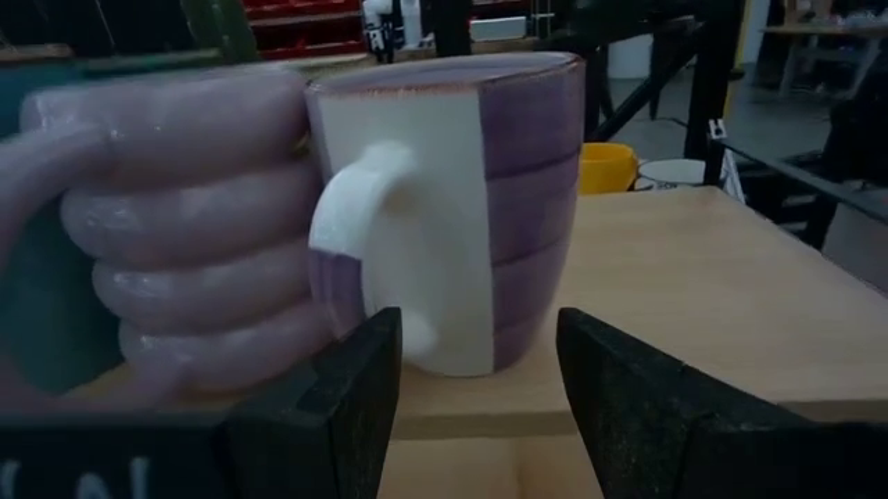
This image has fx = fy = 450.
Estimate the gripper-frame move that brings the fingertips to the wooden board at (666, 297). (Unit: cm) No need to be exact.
right 9 centimeters, then down 3 centimeters, then forward 8 centimeters
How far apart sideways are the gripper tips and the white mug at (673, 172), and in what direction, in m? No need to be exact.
right 0.22 meters
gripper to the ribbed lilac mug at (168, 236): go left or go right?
left
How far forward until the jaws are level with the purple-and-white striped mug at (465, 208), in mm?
19 millimeters
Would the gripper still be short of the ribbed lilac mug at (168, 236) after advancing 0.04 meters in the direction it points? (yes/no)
no
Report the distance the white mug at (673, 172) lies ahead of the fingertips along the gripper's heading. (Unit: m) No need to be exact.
0.36 meters
